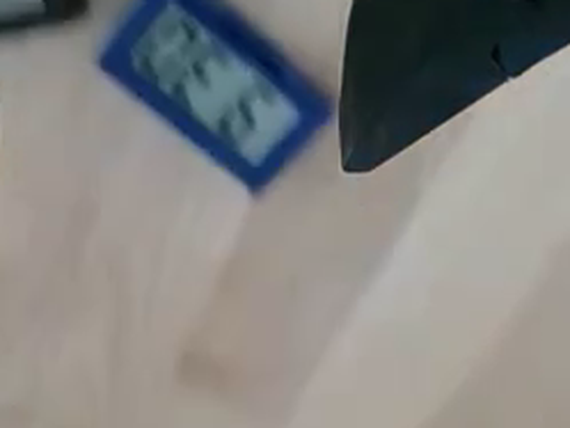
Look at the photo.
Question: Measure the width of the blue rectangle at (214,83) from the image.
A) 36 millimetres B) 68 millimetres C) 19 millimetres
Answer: A) 36 millimetres

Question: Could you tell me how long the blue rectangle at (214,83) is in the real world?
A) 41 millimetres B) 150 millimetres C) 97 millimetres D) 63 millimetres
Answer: D) 63 millimetres

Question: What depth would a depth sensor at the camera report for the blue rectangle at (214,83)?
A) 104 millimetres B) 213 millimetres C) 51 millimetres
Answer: B) 213 millimetres

